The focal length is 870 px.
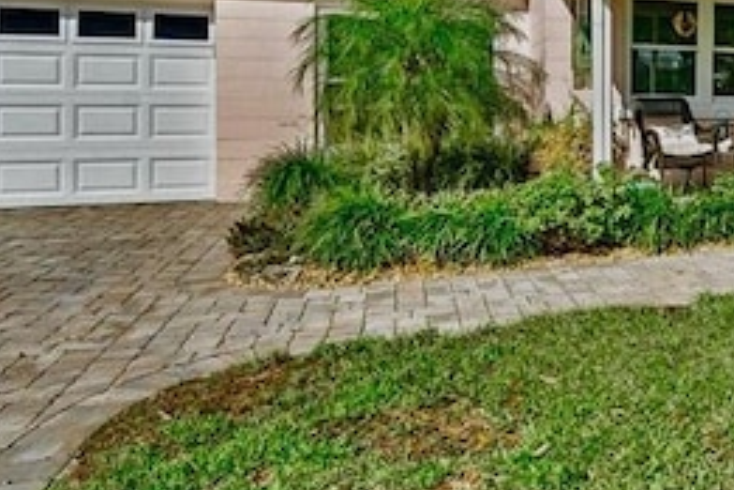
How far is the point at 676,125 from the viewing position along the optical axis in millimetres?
9265

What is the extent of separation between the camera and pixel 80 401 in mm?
4445

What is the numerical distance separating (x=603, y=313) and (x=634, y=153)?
467 cm

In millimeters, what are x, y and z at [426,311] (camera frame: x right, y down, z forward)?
(400, 404, 5608)

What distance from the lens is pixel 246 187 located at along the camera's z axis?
35.1 feet

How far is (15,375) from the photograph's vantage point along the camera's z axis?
4885 millimetres

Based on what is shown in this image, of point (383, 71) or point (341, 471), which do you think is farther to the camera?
point (383, 71)

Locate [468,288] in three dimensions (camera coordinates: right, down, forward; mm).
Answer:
(730, 295, 6142)

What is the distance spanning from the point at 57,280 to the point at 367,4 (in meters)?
3.47

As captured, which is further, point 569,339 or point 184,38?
point 184,38

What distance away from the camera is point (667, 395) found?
371 cm

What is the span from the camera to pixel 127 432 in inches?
157

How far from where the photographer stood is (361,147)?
851cm

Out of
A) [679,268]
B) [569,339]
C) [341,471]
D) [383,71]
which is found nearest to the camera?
[341,471]

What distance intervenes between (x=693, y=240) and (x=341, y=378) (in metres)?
3.80

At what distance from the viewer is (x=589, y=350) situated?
14.5 feet

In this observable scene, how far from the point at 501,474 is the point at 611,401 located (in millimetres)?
797

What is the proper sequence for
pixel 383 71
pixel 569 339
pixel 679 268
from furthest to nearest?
pixel 383 71, pixel 679 268, pixel 569 339

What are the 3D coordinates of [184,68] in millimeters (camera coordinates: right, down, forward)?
(-2050, -2090, 10673)

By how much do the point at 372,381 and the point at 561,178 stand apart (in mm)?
3711

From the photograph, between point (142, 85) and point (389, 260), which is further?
point (142, 85)

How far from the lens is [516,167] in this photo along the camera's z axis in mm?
9247

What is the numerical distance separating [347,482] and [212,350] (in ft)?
6.70
